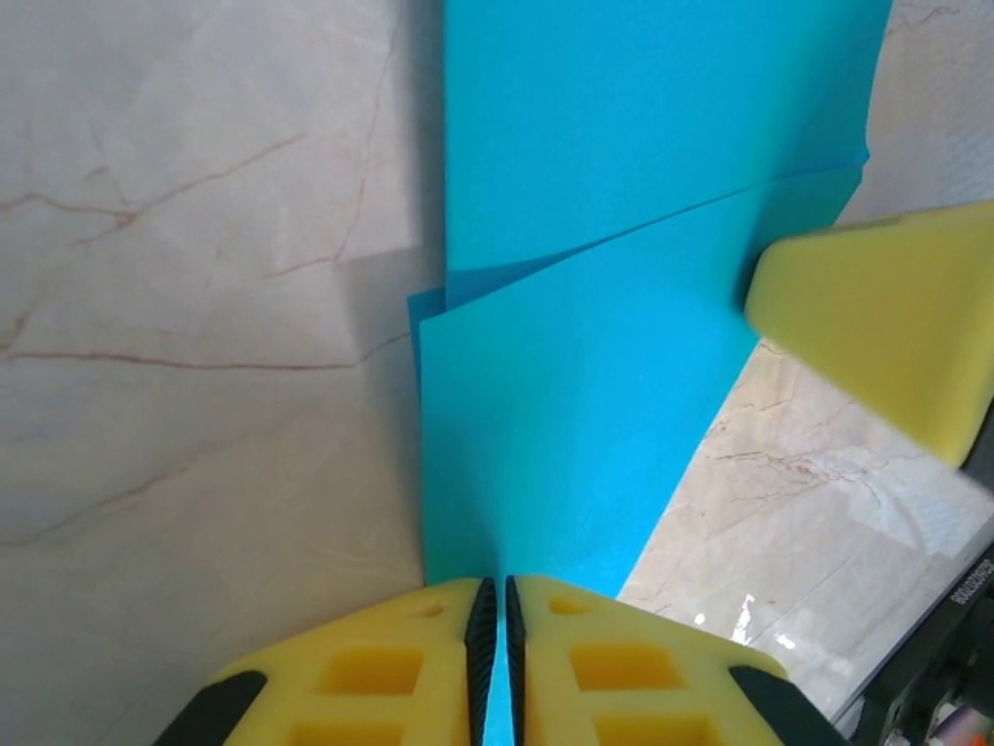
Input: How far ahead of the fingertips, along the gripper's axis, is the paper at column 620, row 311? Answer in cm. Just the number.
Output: 1.6
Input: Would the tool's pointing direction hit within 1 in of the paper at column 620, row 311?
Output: no
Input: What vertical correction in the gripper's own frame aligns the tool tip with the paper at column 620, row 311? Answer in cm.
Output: 4.2 up
